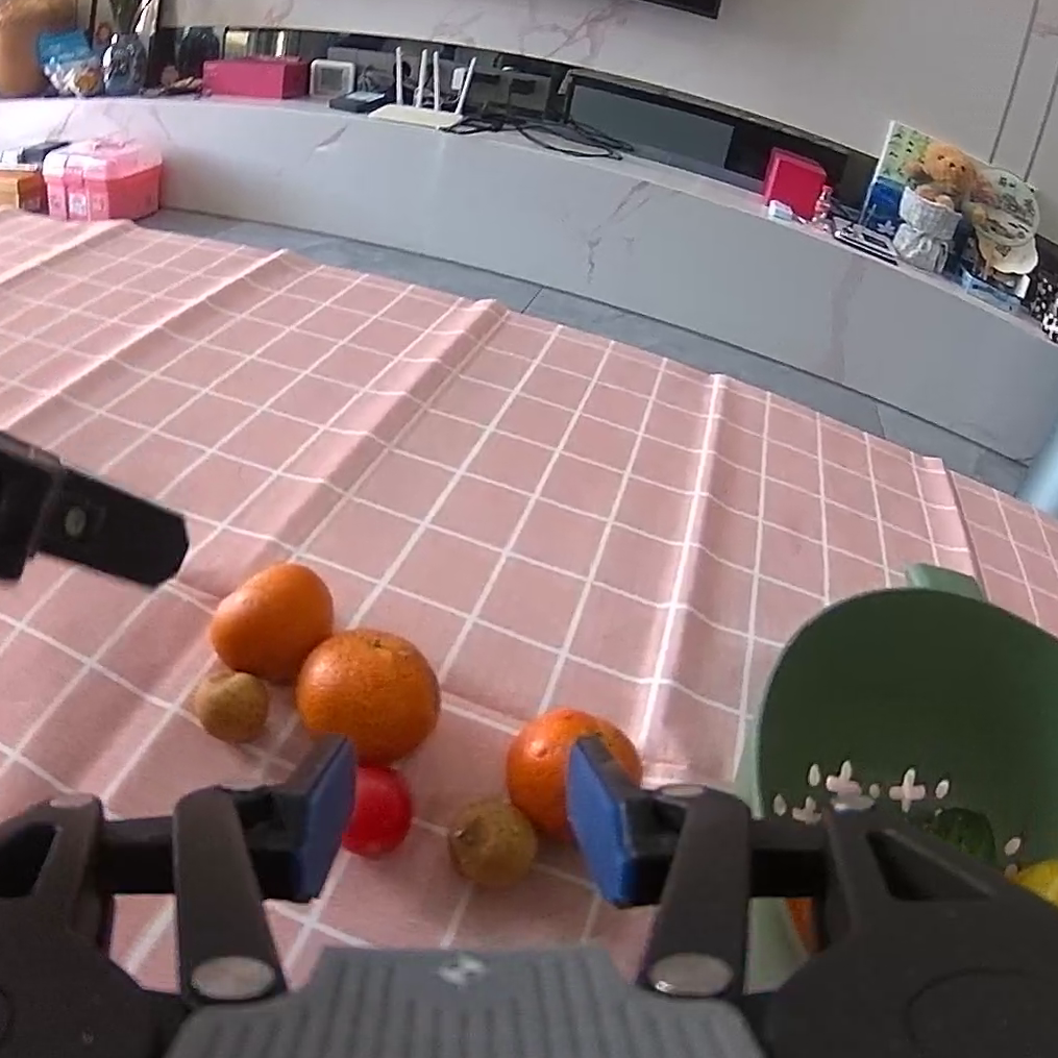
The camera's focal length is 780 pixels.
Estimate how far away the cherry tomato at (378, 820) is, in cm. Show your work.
Actual span ≈ 2.7 cm
Edge pixels: (370, 857), (390, 768)
Span in pixels = √((390 − 370)² + (857 − 768)²) = 91 px
Depth = focal length × actual span ÷ span in pixels = 780 × 2.7 ÷ 91 = 23.1 cm
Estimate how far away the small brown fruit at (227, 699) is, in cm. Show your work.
Actual span ≈ 2.3 cm
Edge pixels: (227, 671), (227, 741)
Span in pixels = 741 − 671 = 70 px
Depth = focal length × actual span ÷ span in pixels = 780 × 2.3 ÷ 70 = 25.6 cm
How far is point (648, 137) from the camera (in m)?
1.63
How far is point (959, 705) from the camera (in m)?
0.25
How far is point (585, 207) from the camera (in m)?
1.52
